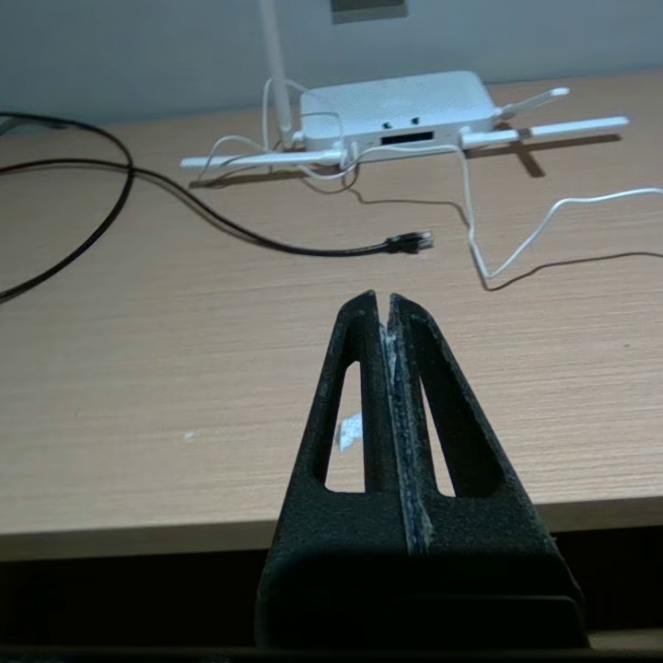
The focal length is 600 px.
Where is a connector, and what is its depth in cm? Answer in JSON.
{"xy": [410, 242], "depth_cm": 49.3}
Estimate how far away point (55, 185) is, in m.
0.62
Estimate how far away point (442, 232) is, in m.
0.51
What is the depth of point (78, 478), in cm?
37.4
